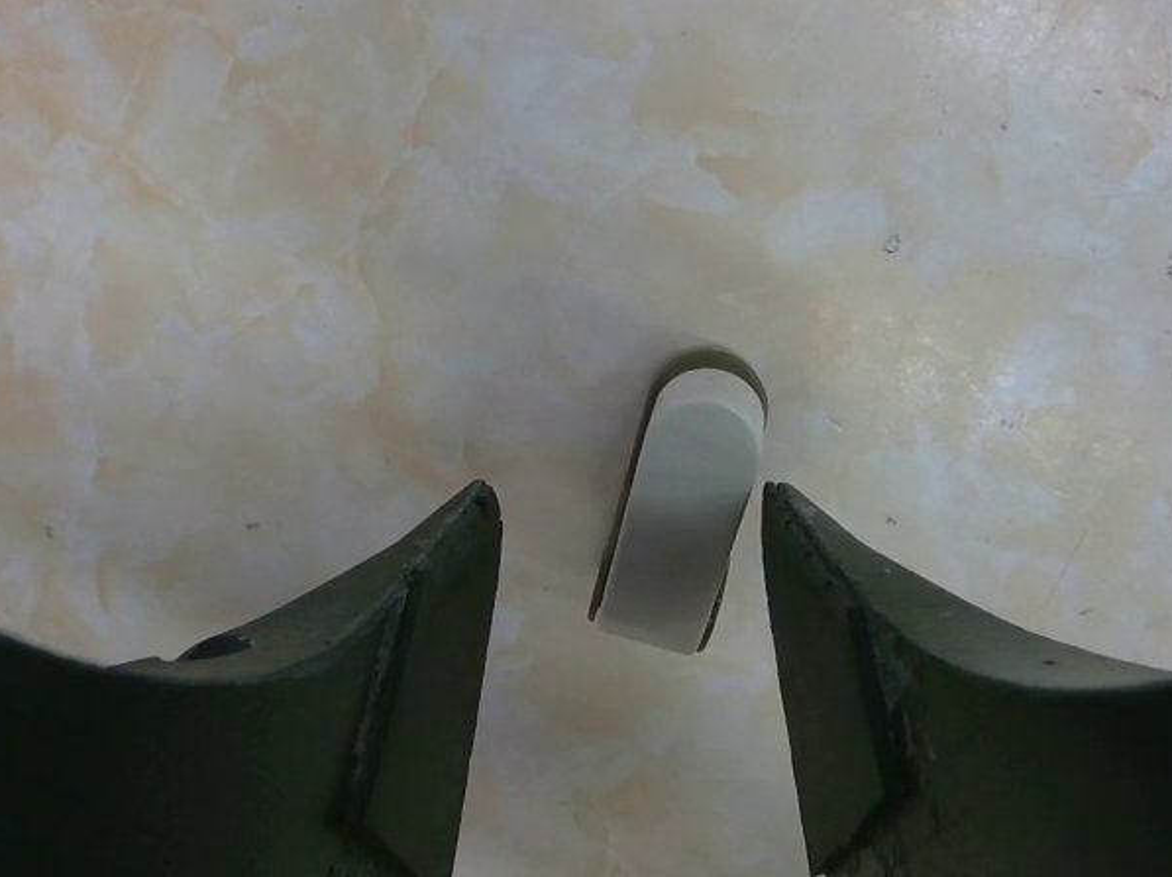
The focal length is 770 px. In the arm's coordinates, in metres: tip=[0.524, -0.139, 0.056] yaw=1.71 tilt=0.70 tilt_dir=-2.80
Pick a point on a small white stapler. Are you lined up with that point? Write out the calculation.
Small white stapler: at (678, 495)
Going straight down, the gripper lands at: (639, 495)
Offset right in the image ≈ 0.007 m
Offset up in the image ≈ 0.001 m
Image right, in the arm's axes = (cos(yaw), sin(yaw)) = (cos(1.71), sin(1.71)) = (-0.139, 0.990)
Image up, in the arm's axes = (-sin(yaw), cos(yaw)) = (-0.990, -0.139)
Move = offset right * image right + offset up * image up = 0.007 * (-0.139, 0.990) + 0.001 * (-0.990, -0.139) = (-0.002, 0.007) m
Goal = tip + move = (0.524, -0.139) + (-0.002, 0.007) = (0.522, -0.132) m
Distance to move = sqrt((-0.002)^2 + 0.007^2) = 0.007 m
Lined up (within 0.02 m)? 0.007 < 0.02, so yes
